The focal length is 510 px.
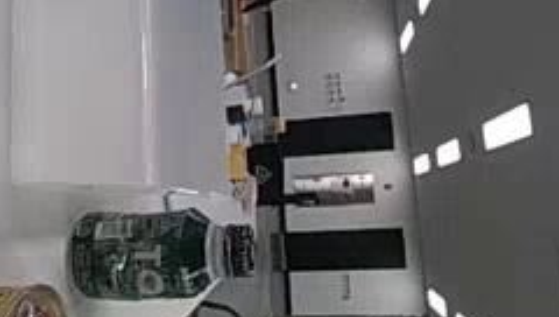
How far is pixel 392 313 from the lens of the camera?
6.877m

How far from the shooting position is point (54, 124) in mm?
292

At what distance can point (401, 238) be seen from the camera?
6.891 m

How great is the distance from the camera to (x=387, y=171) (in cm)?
688.0

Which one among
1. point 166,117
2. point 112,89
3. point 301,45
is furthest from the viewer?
point 301,45

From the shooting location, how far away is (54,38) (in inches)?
11.75

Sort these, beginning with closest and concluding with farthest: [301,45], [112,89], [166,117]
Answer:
[112,89], [166,117], [301,45]

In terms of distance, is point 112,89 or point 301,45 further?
point 301,45

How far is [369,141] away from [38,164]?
259.81 inches

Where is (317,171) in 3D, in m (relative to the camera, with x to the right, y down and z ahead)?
(0.474, 0.158, 6.775)

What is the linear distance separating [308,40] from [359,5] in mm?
842

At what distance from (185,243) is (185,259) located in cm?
1.1

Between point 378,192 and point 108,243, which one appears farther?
point 378,192

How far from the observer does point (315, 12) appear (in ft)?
22.147

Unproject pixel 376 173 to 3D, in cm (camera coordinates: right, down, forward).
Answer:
(122.8, 18.5, 684.9)

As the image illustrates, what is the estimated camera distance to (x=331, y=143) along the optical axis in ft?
21.904

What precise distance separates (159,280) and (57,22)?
191 millimetres

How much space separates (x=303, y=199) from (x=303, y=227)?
0.397 metres

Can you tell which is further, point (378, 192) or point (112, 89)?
point (378, 192)

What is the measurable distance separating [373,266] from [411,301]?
2.054ft

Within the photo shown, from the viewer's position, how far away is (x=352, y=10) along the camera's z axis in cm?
679.9

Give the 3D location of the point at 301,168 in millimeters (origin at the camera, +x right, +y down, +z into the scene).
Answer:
(261, 128, 6739)

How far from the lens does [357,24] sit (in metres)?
6.797
